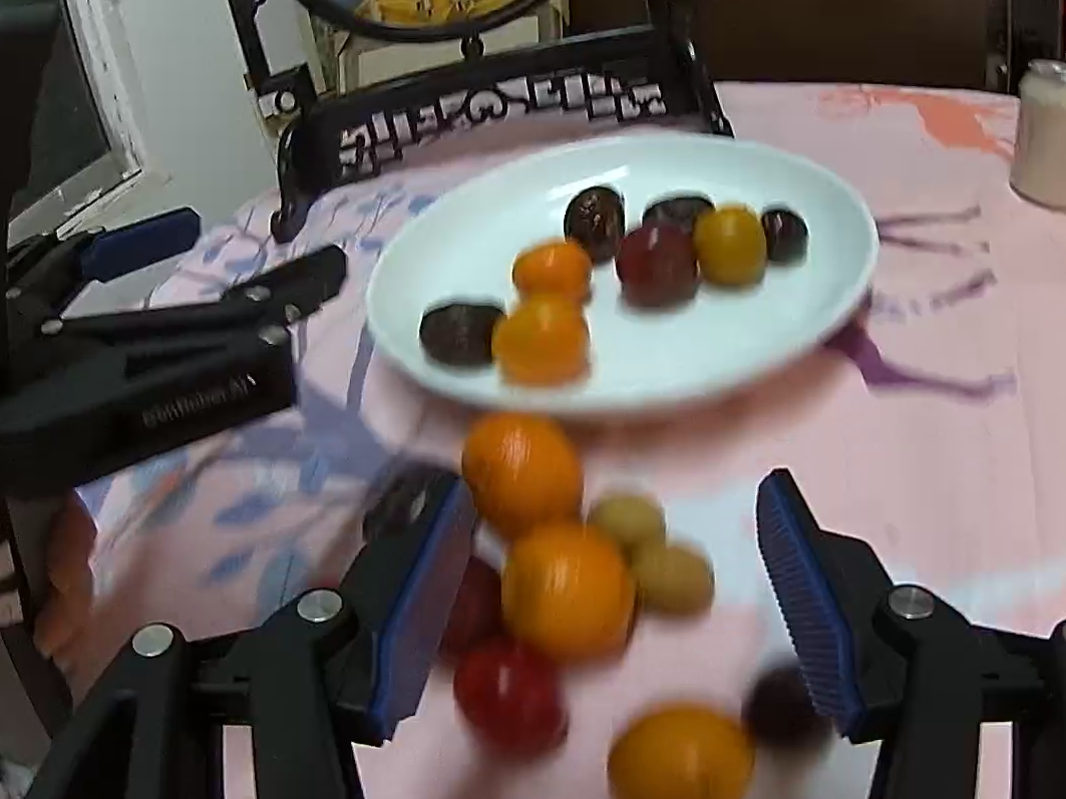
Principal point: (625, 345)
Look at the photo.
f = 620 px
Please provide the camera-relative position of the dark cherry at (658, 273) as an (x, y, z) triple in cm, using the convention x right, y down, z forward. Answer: 1.8, -2.4, 27.6
